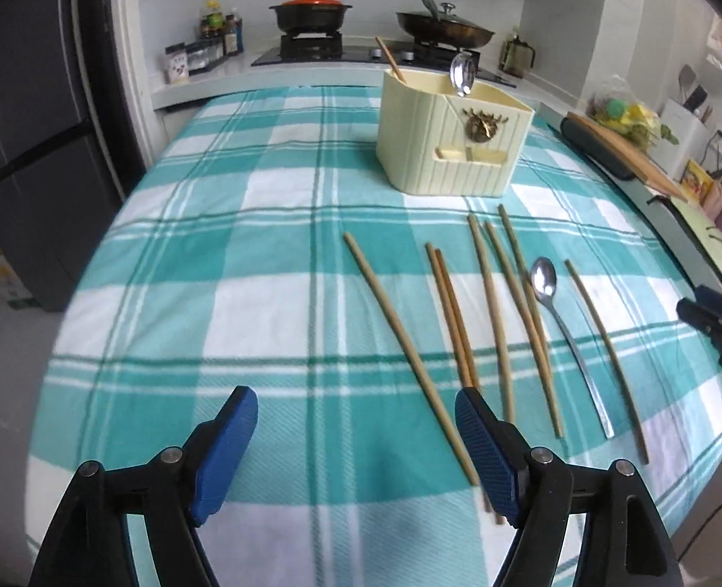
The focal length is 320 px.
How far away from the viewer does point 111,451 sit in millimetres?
144

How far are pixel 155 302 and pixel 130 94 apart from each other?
2.082ft

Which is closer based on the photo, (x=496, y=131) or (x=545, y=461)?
(x=545, y=461)

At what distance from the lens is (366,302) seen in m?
0.24

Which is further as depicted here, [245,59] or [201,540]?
[245,59]

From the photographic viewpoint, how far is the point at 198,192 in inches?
12.95

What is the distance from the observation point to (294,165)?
14.61 inches

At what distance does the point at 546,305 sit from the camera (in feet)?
0.84

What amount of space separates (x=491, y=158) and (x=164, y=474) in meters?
0.38

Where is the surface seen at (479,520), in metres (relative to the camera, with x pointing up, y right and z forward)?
(-0.135, 0.072, 0.143)

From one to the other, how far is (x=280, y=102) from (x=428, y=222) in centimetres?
46.1

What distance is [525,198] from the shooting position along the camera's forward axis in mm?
375

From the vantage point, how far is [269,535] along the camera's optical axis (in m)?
0.13

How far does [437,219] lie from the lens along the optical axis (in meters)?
0.32

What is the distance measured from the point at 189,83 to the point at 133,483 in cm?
82.1

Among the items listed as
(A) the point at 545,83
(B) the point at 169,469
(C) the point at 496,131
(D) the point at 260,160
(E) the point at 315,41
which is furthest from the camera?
(A) the point at 545,83

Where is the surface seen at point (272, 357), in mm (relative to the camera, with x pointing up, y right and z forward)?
(-44, -61, 208)

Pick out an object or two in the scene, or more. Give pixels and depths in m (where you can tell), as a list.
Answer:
- pan (446, 28)
- cream utensil holder (452, 136): 0.289 m
- teal checked cloth (235, 255): 0.266 m
- pot (312, 13)
- metal spoon (543, 281): 0.255 m
